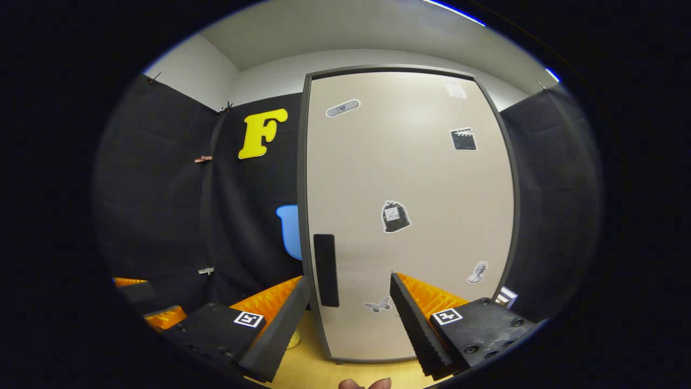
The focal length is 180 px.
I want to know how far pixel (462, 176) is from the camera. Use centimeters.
Close to 23 cm.

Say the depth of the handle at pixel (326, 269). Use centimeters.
I'd say 26 cm.

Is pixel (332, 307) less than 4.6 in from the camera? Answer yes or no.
No

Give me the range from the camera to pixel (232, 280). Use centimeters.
Roughly 67 cm from the viewpoint.

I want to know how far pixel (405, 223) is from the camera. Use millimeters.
Maybe 249 mm.

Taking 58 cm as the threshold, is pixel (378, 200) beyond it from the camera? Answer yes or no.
No

